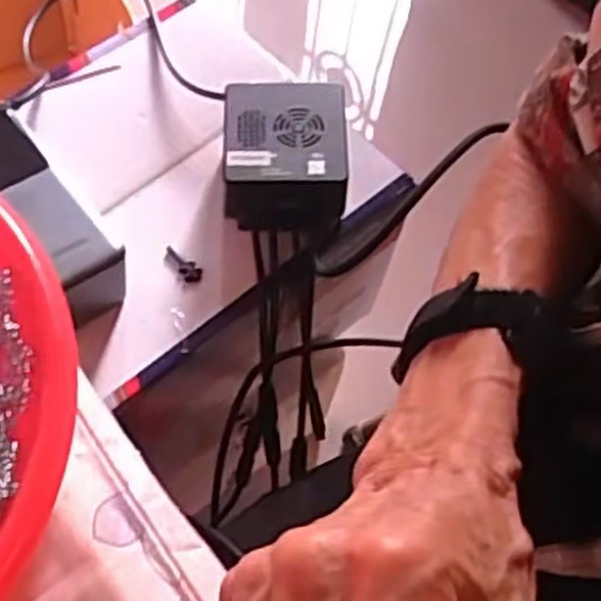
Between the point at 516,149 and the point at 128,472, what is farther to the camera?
the point at 516,149

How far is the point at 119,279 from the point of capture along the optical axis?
0.48m

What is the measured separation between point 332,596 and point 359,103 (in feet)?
9.18

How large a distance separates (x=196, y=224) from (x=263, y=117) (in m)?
0.08

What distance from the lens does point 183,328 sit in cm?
48.2

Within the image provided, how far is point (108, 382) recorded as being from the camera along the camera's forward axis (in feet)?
1.50

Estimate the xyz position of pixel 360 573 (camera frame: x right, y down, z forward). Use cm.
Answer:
(1.4, 6.4, 19.1)

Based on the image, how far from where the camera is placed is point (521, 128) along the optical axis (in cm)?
38.0

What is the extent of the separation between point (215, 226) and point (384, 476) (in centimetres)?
27.5

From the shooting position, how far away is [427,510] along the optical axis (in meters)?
0.22

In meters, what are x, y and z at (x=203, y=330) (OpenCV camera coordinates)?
(-0.057, 0.018, 0.483)

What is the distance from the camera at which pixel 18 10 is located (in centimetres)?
96.3

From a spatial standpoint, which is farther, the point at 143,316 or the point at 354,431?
the point at 354,431

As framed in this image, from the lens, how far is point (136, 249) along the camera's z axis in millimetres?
504

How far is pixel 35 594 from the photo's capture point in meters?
0.26

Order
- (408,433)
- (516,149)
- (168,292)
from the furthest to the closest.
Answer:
(168,292) > (516,149) > (408,433)

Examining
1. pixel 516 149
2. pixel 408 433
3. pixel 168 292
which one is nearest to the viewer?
pixel 408 433

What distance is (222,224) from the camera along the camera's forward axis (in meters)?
0.51

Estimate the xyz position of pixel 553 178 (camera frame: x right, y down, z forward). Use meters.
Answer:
(0.107, -0.052, 0.364)

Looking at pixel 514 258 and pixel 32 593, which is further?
pixel 514 258

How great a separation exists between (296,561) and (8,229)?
167mm

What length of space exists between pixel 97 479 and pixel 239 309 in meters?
0.22

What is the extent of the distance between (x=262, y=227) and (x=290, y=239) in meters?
0.02
